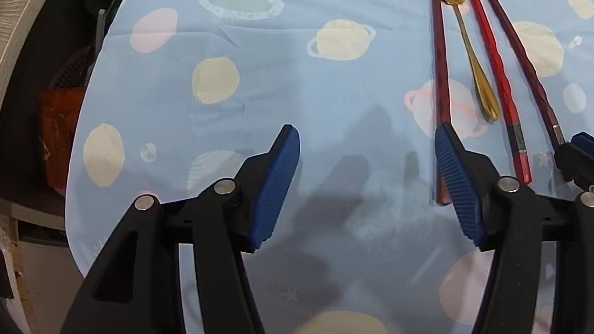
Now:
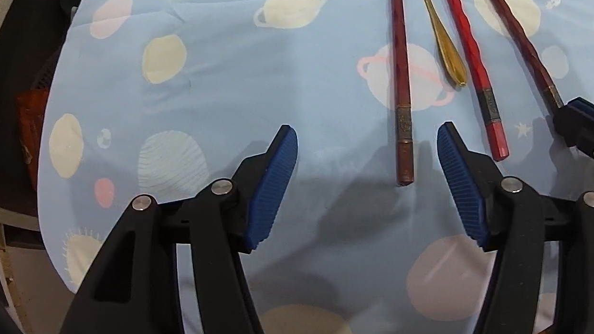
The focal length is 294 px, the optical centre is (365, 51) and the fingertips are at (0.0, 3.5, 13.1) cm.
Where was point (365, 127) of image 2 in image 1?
[409, 153]
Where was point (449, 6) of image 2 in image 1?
[484, 45]
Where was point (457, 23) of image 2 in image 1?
[492, 62]
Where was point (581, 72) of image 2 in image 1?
out of view
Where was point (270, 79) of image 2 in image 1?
[323, 108]
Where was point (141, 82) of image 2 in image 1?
[190, 101]
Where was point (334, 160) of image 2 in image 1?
[382, 182]
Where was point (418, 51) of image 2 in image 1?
[458, 87]
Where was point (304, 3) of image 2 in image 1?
[355, 36]
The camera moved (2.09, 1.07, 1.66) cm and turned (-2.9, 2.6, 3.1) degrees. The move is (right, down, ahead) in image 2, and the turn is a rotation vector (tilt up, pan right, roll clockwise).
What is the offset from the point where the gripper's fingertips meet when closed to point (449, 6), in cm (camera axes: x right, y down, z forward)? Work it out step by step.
In image 1: (484, 45)
Lens distortion: too large to triangulate
Estimated depth ≈ 18.4 cm
Right of the camera ≈ 5.4 cm
Down from the camera ≈ -2.9 cm
From the fingertips = (right, down, depth) - fingertips = (5.4, -2.9, 18.4) - (0.0, 3.5, 13.1) = (5.4, -6.4, 5.3) cm
Between the fingers? no
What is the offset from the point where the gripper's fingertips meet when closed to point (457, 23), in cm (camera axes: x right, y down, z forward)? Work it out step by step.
In image 1: (492, 62)
Lens distortion: too large to triangulate
Estimated depth ≈ 17.6 cm
Right of the camera ≈ 5.7 cm
Down from the camera ≈ -1.7 cm
From the fingertips = (right, down, depth) - fingertips = (5.7, -1.7, 17.6) - (0.0, 3.5, 13.1) = (5.7, -5.2, 4.5) cm
Between the fingers? no
